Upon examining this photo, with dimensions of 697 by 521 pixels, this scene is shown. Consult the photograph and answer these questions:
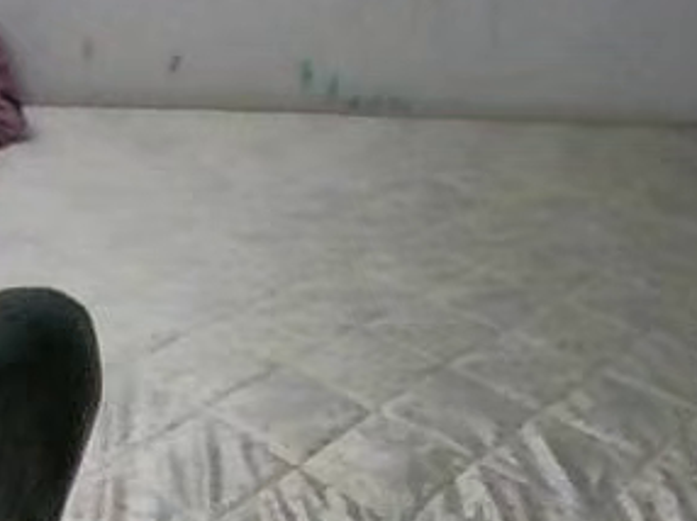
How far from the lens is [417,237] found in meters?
1.07

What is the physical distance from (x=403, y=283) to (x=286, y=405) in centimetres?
23.4

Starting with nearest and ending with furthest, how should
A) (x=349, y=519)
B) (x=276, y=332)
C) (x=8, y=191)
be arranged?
(x=349, y=519) < (x=276, y=332) < (x=8, y=191)

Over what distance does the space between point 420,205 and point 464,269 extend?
15.2 centimetres

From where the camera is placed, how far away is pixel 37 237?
101.0 centimetres

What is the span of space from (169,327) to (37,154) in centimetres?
43.0

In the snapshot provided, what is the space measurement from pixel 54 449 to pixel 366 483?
637mm

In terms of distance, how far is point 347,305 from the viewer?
0.93 meters

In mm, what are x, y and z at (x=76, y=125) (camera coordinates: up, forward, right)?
(175, 1297, -352)

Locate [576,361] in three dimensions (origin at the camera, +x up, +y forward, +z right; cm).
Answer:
(-8.9, 87.0, 19.9)

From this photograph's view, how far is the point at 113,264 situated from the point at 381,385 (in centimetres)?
31.5

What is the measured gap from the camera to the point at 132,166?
1.19m

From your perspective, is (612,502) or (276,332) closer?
(612,502)

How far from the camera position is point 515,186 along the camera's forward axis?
1.21 meters

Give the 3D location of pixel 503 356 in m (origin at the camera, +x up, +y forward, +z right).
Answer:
(-0.084, 0.870, 0.135)

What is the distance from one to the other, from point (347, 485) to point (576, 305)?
1.164 ft

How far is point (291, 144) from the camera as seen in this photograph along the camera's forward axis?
4.224 feet

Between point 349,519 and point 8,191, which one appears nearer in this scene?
point 349,519

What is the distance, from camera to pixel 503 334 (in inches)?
35.58

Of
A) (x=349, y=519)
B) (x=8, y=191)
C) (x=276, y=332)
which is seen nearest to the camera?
(x=349, y=519)

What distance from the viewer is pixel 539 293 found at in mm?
975

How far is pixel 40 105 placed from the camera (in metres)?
1.37
